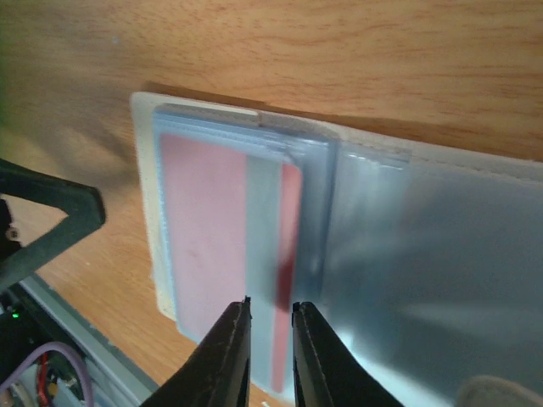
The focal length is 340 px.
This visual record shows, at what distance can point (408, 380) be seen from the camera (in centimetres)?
8.9

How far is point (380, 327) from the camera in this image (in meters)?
0.09

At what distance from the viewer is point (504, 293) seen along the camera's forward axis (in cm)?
6.9

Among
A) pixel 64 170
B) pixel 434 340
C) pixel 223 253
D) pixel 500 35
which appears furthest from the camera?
pixel 64 170

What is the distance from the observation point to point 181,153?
107 mm

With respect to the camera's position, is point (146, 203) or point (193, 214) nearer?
point (193, 214)

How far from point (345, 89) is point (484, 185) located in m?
0.04

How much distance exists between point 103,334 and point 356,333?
22.5 cm

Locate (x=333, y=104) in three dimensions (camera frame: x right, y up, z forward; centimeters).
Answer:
(1.6, 2.3, 8.1)

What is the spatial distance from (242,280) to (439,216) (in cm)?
6.3

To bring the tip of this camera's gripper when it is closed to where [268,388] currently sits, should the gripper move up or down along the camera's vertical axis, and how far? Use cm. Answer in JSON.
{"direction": "down", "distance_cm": 3.3}

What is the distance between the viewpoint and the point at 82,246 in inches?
8.52

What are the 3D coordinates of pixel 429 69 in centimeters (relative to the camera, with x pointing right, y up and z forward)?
(3.2, 2.6, 6.6)

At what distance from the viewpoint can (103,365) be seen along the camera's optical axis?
10.63 inches

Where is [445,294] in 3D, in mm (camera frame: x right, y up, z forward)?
(41, -22, 76)

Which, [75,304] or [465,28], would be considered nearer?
[465,28]

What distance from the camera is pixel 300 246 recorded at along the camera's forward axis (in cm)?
9.0

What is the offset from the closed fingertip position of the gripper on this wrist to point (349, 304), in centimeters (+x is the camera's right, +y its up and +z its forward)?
(2.2, 0.5, -0.3)

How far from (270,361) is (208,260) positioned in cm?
4.0

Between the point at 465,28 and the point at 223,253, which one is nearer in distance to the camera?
the point at 465,28

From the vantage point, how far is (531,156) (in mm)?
61

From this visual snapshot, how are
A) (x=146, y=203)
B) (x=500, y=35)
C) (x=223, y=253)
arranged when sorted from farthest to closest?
(x=146, y=203), (x=223, y=253), (x=500, y=35)

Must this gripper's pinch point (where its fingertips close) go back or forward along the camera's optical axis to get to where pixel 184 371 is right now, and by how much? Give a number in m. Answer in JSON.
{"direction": "back", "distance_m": 0.036}

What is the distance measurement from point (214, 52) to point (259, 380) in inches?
4.36

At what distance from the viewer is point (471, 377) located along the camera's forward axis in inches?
3.16

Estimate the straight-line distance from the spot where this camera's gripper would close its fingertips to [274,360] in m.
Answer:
0.03
